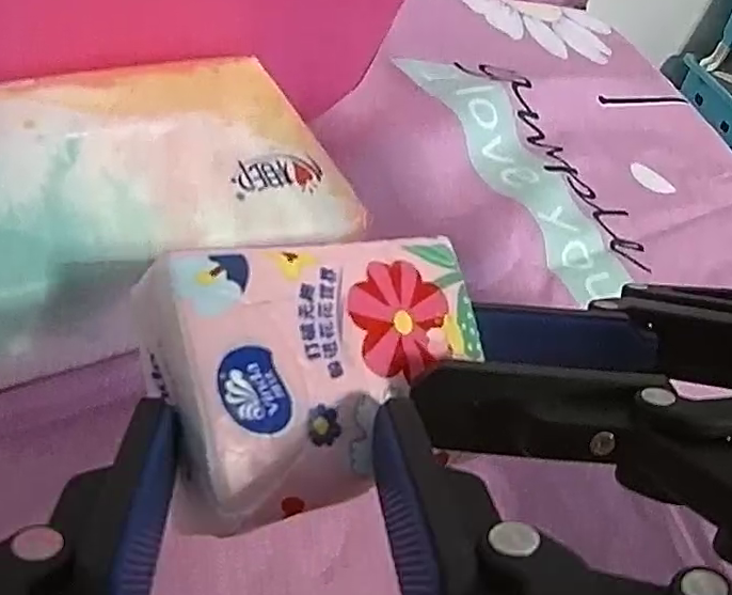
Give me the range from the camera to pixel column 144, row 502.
92mm.
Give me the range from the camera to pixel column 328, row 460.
122mm.
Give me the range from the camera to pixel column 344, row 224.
199mm.
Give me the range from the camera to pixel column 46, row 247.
151mm.
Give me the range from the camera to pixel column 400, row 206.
288mm.
